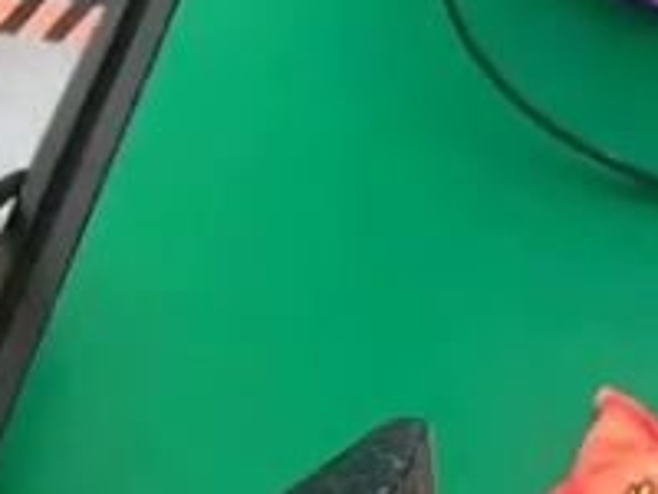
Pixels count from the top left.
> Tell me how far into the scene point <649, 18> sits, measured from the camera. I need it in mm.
Relative to the camera, point <649, 18> sits at a depth of 300 mm.
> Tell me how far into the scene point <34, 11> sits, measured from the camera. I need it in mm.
Relative to the camera, point <34, 11> sits at a depth of 1481 mm.
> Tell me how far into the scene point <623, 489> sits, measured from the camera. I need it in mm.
Relative to the camera, point <623, 489> sits at a depth of 212 mm.
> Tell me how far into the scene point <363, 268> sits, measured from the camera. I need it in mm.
Relative to the camera, point <363, 268> sits at a depth of 267 mm.
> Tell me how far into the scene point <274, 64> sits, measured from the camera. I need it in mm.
Relative to the camera, point <274, 64> sits at a depth of 306 mm.
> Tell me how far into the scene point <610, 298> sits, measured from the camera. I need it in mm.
Relative to the camera, point <610, 298> sits at a depth of 254 mm.
